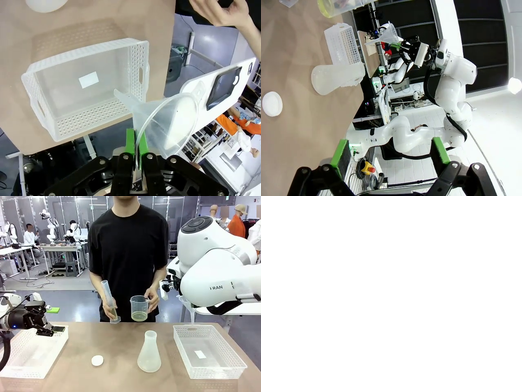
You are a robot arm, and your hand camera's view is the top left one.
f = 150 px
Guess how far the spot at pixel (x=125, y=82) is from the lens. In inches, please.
Its depth is about 18.1in.

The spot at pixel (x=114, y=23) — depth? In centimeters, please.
About 33.1cm.

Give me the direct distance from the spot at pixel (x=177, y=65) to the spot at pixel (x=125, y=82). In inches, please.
It comes to 35.8in.

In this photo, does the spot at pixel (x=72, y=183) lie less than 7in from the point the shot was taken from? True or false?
true

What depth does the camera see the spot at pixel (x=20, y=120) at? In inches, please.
About 13.2in from the camera.

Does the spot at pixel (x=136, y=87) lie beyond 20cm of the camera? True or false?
true

